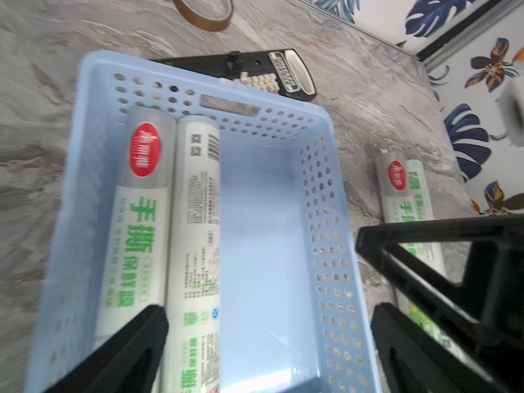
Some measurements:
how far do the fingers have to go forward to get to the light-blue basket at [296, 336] About 108 mm, forward only.
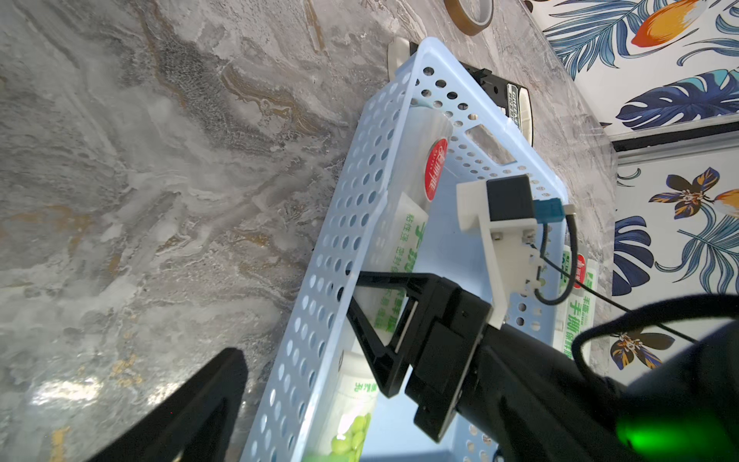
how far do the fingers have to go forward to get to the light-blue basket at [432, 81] About 166 mm, forward only.
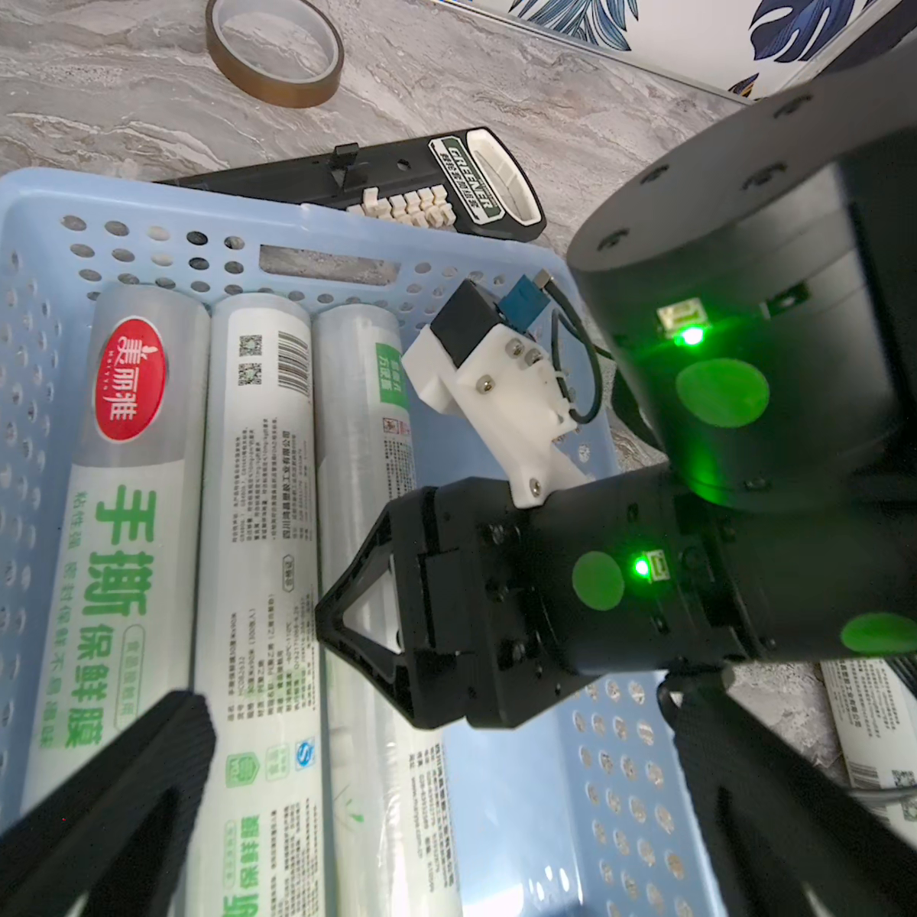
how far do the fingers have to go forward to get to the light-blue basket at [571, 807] About 91 mm, forward only.
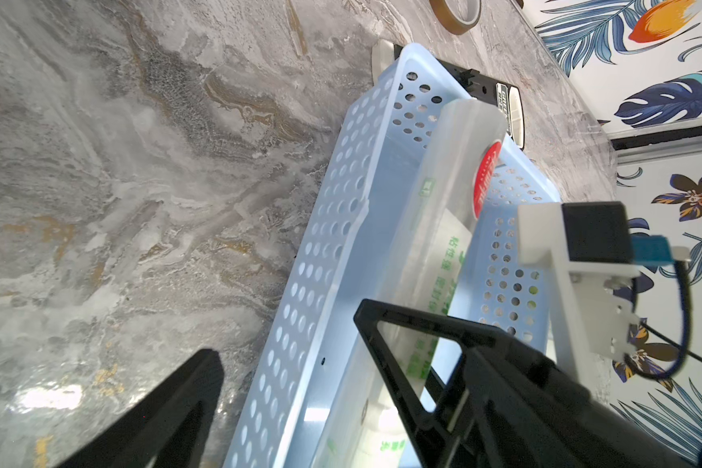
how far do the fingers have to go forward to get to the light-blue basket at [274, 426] About 17 mm, forward only.
